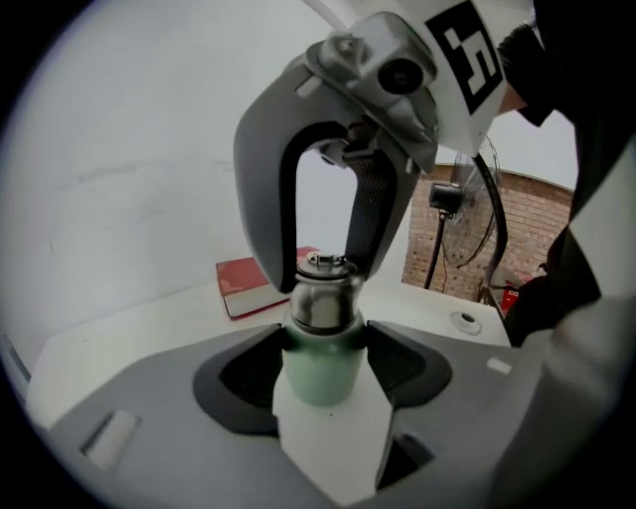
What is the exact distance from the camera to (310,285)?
0.322ft

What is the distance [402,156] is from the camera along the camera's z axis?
7.3cm

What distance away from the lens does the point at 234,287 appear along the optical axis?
0.218 meters

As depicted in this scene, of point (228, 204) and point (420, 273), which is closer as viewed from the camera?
point (228, 204)

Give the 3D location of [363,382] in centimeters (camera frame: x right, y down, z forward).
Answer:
(5.0, 14.4, 13.3)

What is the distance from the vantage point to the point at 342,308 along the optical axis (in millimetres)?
101

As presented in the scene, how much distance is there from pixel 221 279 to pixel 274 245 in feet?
0.772

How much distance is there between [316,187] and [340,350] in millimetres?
563

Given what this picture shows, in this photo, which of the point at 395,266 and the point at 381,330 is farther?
the point at 395,266

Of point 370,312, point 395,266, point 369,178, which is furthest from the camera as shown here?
point 395,266

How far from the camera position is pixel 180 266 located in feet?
0.880

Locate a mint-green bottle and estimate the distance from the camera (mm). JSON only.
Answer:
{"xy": [321, 363], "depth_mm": 103}

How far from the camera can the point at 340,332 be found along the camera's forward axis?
103 mm

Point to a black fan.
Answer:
[448, 198]

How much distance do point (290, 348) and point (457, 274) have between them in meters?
1.602

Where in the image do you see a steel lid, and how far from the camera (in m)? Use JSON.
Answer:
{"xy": [323, 293], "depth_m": 0.097}

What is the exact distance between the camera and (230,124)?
0.894 feet

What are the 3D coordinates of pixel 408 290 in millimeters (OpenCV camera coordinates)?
(209, 87, 312)

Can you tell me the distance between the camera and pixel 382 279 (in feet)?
1.198

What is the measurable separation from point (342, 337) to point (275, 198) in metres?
0.103
